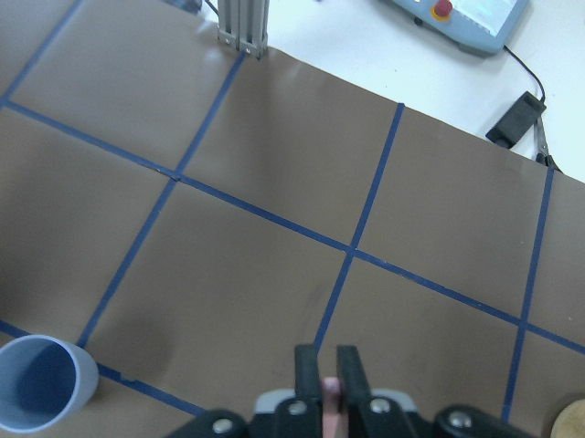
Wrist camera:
Prompt: quick q: point (217, 342) under 20 cm from the cam?
Response: No.

Prompt: How far is point (386, 324) from where the picture was taken?
Response: It's roughly 51.0 cm from the lens.

Prompt: What's the distance from my viewpoint to point (459, 103)?
Response: It's about 70.9 cm away.

